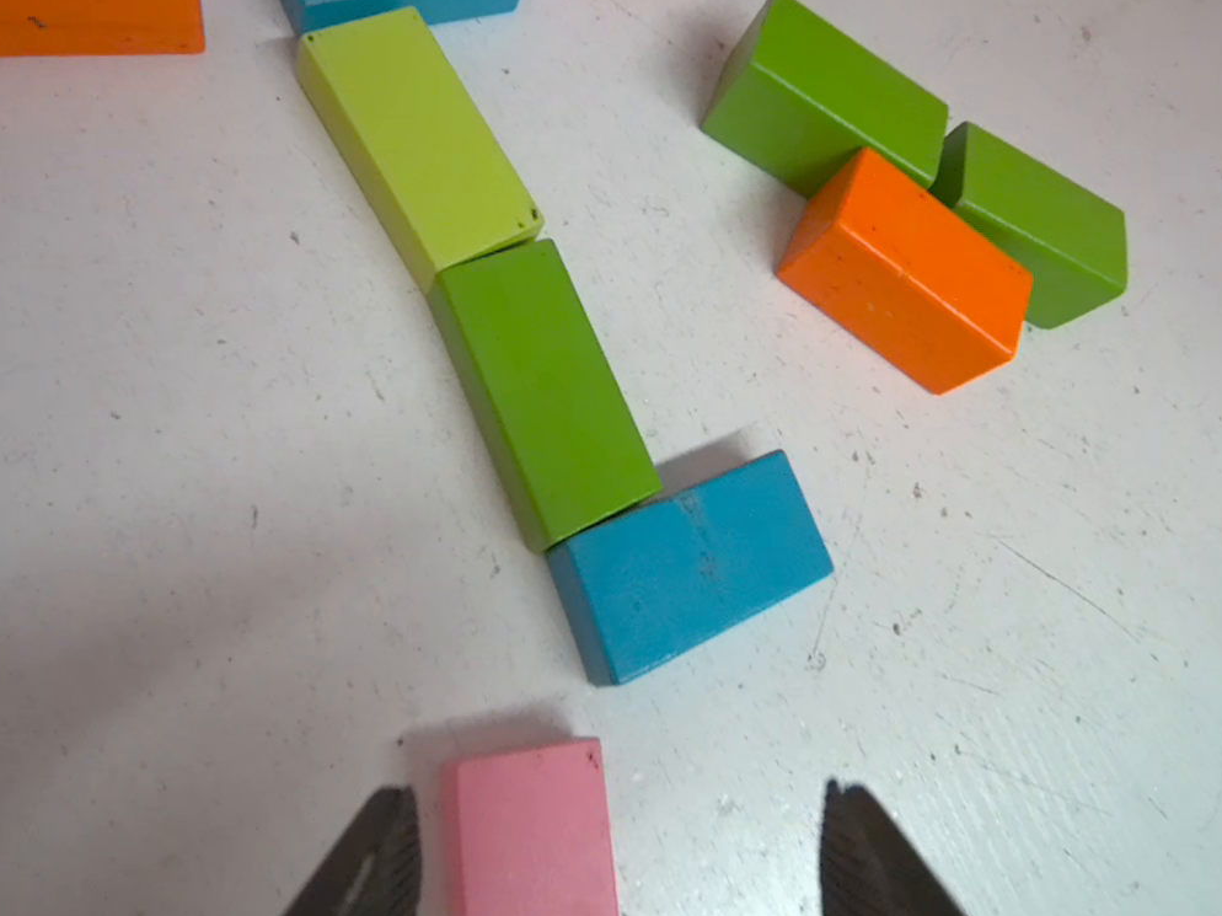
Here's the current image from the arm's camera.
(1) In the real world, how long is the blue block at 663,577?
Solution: Around 2.4 inches.
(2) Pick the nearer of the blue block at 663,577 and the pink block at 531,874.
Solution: The pink block.
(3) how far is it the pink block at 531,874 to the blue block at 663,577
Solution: Around 2.2 inches.
